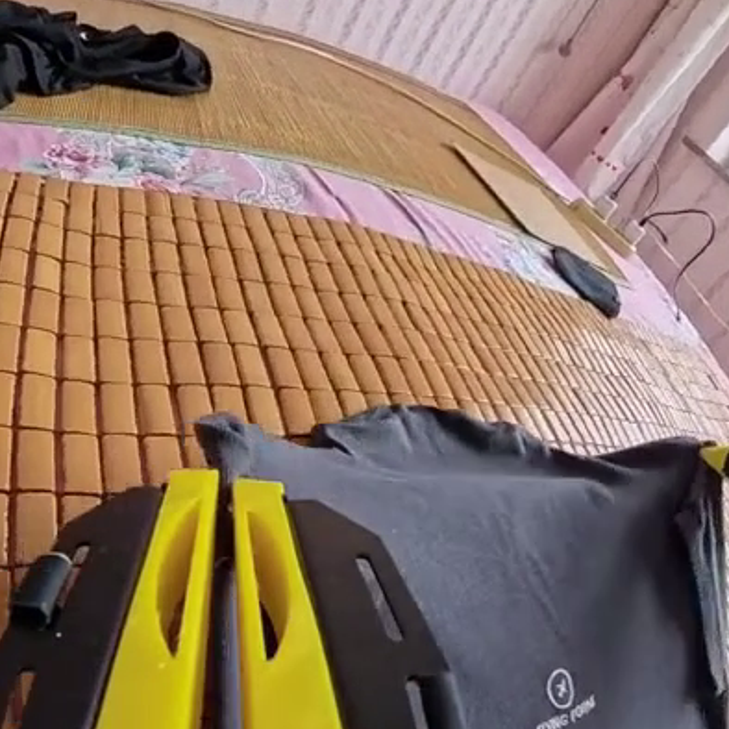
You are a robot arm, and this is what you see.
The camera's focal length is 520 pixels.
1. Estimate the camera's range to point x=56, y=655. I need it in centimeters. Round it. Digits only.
6
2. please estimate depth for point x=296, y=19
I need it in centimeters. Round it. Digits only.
128
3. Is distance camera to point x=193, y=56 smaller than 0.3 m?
No
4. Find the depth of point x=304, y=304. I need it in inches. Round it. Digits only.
16
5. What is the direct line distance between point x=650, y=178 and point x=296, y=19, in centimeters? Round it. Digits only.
127
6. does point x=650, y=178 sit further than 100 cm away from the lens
Yes
